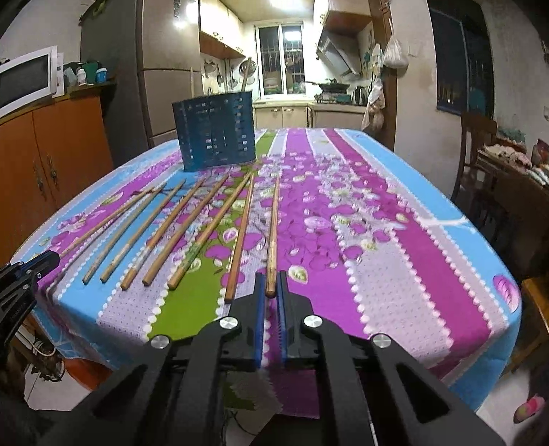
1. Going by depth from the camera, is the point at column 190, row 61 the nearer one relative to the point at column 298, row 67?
Yes.
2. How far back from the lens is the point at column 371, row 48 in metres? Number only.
1.364
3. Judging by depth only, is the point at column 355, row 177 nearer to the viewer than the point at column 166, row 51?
Yes.
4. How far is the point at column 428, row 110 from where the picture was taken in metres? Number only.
1.174
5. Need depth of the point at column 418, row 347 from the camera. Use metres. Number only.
0.099
